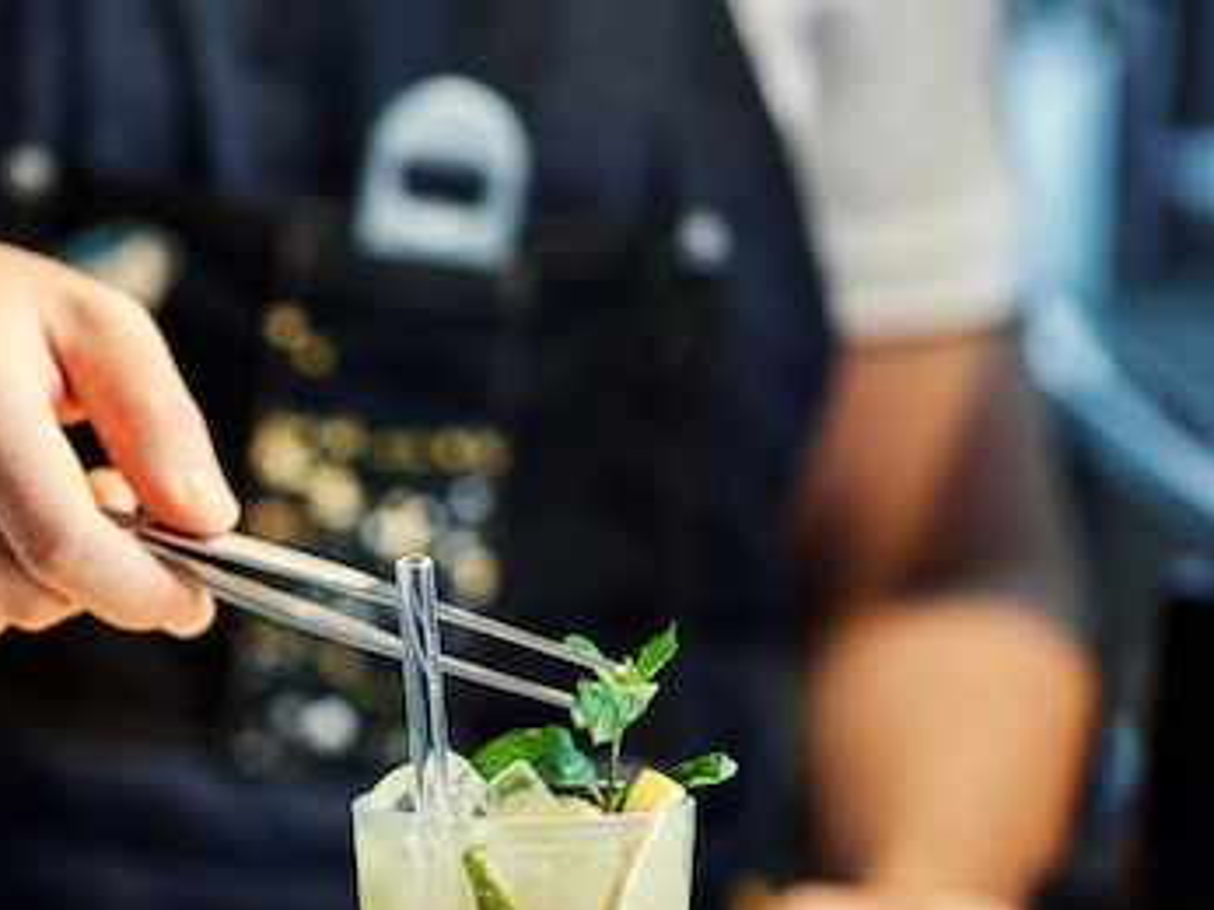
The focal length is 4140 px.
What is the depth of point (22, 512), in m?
0.970
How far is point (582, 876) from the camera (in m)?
0.932
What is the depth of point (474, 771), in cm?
95.8
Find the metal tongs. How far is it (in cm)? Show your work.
Position in the image: (288, 565)
Edge pixels: (110, 516), (617, 670)
Size in the image = √((617 - 110)² + (670 - 516)²) = 530 px
Physical size ≈ 12.5 cm
Distance from the camera = focal length × physical size / size in the image = 4140 × 12.5 / 530 = 97.6 cm
